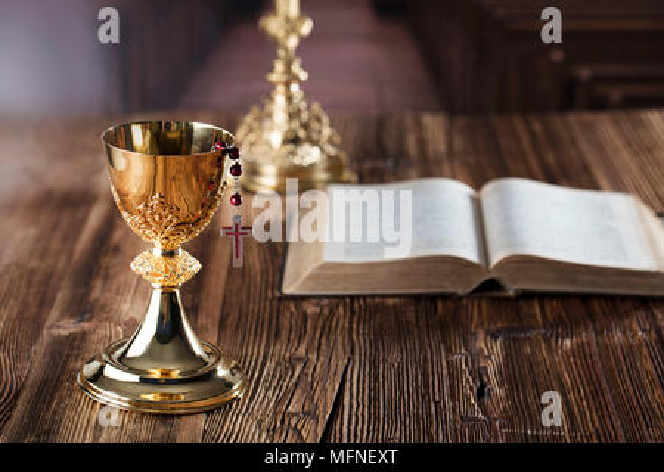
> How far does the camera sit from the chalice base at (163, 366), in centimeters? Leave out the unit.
122
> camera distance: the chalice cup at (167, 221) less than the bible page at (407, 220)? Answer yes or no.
yes
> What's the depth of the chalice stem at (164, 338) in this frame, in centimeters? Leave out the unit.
123
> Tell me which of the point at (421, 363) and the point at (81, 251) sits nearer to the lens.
point at (421, 363)
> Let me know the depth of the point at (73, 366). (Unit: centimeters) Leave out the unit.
127
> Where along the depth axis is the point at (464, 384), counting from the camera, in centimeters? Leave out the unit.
126
